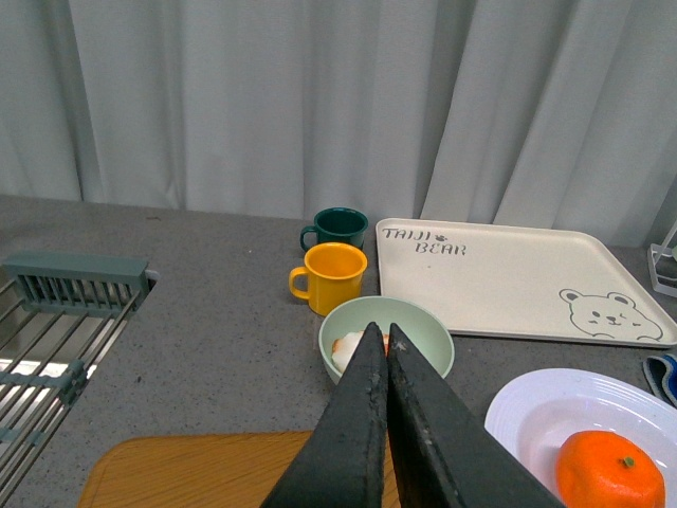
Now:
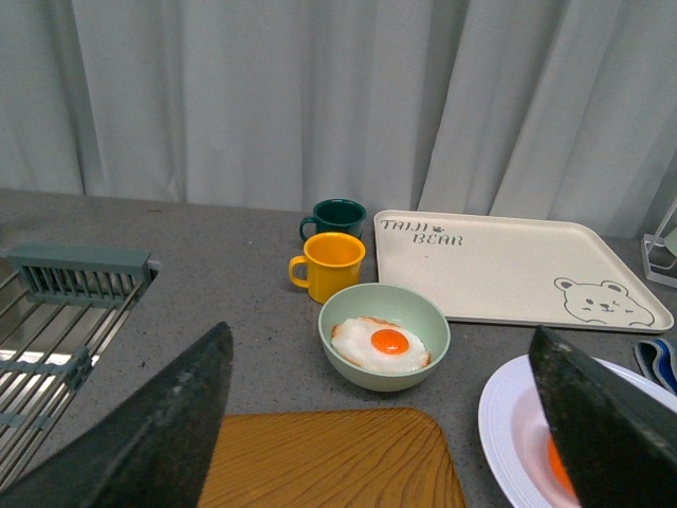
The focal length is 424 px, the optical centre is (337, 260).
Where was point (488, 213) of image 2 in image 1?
[492, 221]
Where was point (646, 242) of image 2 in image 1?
[653, 252]
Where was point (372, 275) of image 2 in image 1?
[374, 286]
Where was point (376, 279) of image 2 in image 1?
[377, 291]
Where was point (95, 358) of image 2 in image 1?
[92, 369]
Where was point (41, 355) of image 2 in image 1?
[38, 364]
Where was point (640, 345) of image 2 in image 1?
[649, 361]
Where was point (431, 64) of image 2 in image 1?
[434, 70]
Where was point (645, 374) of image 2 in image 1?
[655, 391]
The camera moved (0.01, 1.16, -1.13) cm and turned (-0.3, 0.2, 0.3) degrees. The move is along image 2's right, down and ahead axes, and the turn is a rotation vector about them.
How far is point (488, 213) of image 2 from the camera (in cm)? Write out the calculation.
In image 1: (492, 221)
Lens distortion: small
Corrected for the turn = (492, 221) rotated by (0.3, -0.2, -0.3) degrees = (490, 218)
Disparity in y = 218 - 213 = 5 px, too small to triangulate
Depth by eye ~ 75.1 cm
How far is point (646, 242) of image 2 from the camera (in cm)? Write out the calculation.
In image 1: (653, 252)
Lens distortion: small
Corrected for the turn = (653, 252) rotated by (0.3, -0.2, -0.3) degrees = (651, 248)
Disparity in y = 248 - 242 = 6 px, too small to triangulate
Depth by eye ~ 68.4 cm
